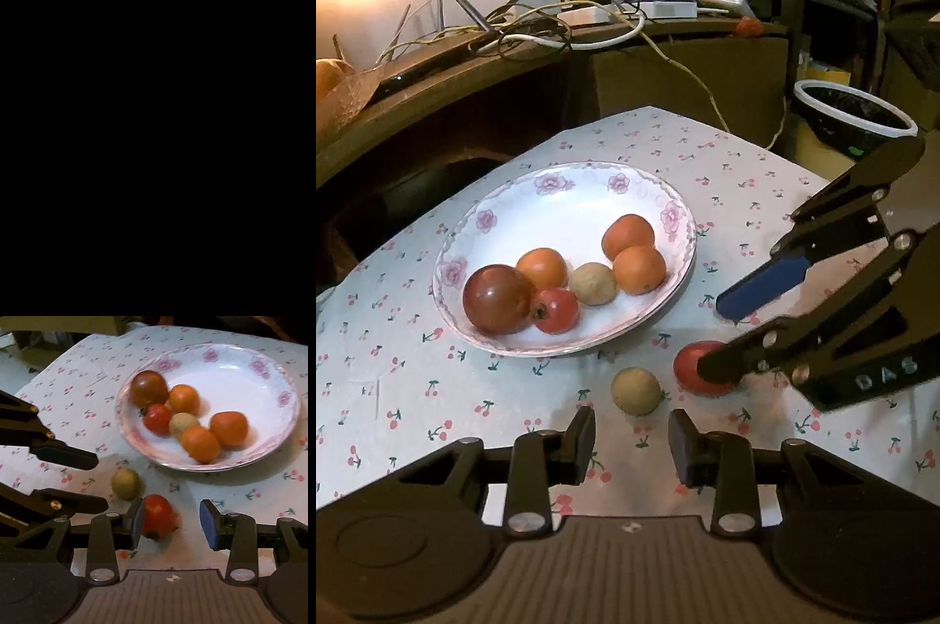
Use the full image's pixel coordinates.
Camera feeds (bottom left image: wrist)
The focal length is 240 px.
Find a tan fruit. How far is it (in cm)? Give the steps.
Pixel: (126, 483)
Edge pixels: (125, 467), (125, 499)
Apparent size = 499 - 467 = 32 px
Physical size: about 2.8 cm
Depth = focal length * physical size / apparent size = 240 * 2.8 / 32 = 21.0 cm
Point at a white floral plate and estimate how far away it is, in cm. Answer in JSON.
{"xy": [236, 370], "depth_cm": 27.2}
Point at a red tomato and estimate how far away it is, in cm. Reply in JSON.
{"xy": [159, 516], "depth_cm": 16.8}
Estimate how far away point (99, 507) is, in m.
0.176
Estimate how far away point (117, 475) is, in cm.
20.0
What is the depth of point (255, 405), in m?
0.240
